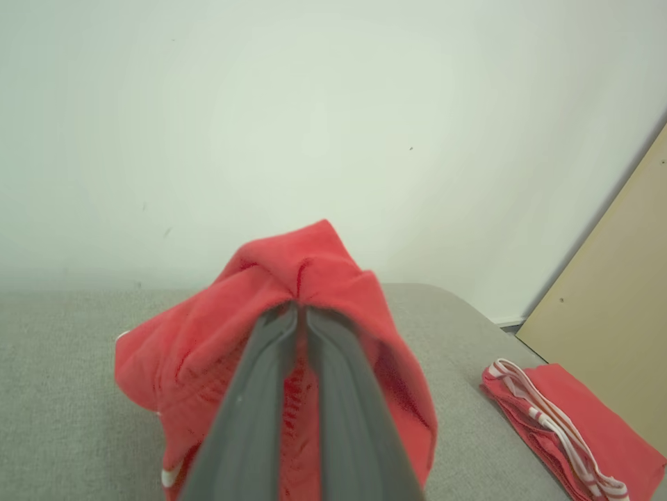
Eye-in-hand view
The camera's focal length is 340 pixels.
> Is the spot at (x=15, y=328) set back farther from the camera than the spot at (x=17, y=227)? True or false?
False.
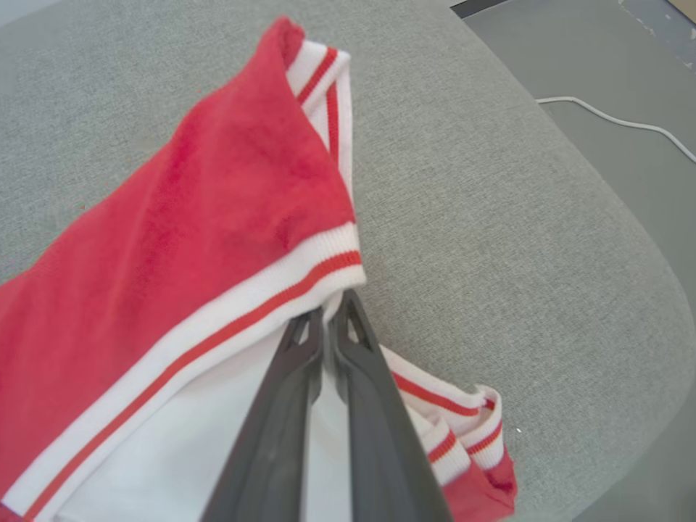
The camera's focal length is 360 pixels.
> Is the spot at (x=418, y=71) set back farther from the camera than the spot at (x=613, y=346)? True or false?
True.
